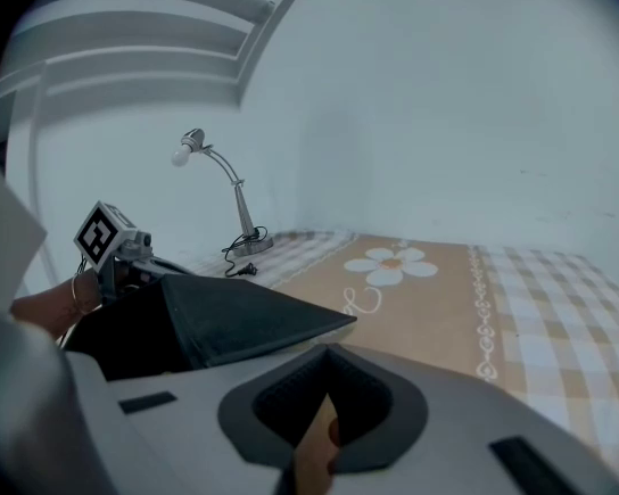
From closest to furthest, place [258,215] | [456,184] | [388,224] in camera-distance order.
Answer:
[456,184]
[388,224]
[258,215]

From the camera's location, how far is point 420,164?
0.35m

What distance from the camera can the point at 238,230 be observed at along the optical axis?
817mm

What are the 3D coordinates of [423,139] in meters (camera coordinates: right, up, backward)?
(0.269, 0.268, -0.326)

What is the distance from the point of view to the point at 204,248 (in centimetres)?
70.8

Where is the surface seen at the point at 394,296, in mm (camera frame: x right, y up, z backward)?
(115, -66, -210)

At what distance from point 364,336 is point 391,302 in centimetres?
7.0

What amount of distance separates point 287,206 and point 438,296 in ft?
2.10

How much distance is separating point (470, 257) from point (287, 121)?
720mm

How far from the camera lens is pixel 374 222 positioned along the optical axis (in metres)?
0.49

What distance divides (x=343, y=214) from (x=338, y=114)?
31.6 cm

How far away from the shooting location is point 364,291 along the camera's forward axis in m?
0.24

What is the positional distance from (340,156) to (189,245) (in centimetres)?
68.5

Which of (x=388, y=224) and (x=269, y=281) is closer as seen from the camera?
(x=269, y=281)

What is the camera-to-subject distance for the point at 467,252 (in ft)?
0.93

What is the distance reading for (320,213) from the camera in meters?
0.61

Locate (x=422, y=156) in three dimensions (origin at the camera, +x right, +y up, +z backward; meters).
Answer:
(0.271, 0.229, -0.343)

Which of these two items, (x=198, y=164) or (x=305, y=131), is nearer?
(x=305, y=131)

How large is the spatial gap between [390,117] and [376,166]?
13.7 centimetres

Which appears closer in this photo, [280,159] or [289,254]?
[289,254]

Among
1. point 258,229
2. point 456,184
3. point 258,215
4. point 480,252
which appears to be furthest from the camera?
point 258,215

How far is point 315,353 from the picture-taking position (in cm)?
8.6

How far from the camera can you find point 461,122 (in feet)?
0.83
